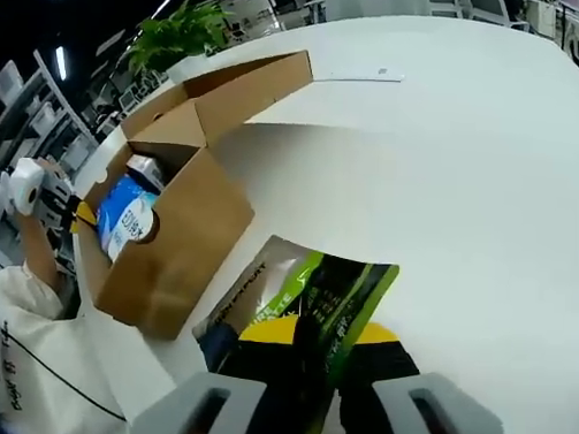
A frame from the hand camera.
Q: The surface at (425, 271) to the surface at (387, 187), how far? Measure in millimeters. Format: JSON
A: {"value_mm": 87}
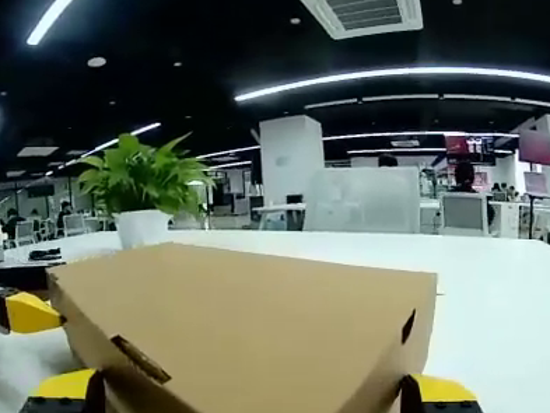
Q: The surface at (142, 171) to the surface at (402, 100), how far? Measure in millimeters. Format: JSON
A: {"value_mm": 4954}
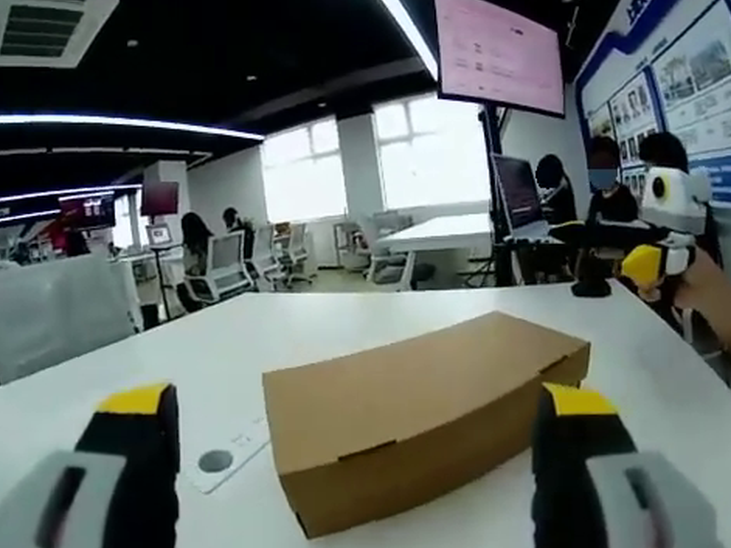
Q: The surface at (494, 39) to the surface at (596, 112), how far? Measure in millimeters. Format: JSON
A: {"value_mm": 3558}
